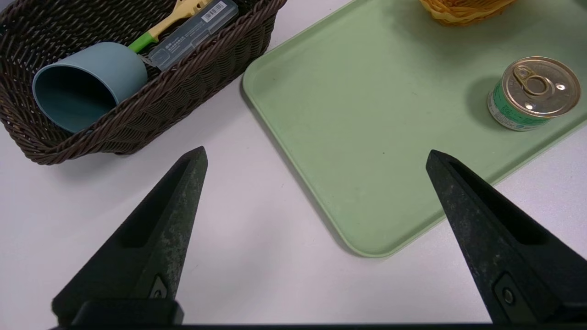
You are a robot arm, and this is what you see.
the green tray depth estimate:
13 inches
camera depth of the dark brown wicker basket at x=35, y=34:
13 inches
